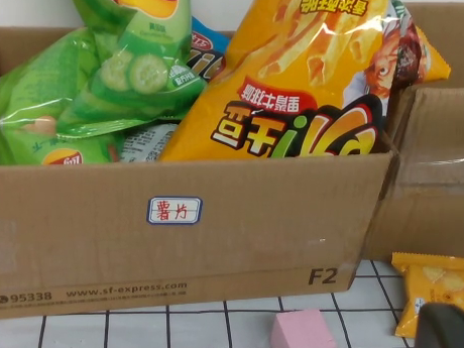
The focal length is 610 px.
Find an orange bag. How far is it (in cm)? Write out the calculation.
Pixel: (322, 47)
Endpoints: (235, 35), (382, 121)
Size in the image = √((382 - 235)² + (121 - 35)²) = 170 px
True size ≈ 13.5 cm
Depth = focal length × true size / size in the image = 610 × 13.5 / 170 = 48.4 cm
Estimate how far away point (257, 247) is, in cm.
52.1
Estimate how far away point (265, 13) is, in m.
0.46
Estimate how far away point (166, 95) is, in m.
0.46
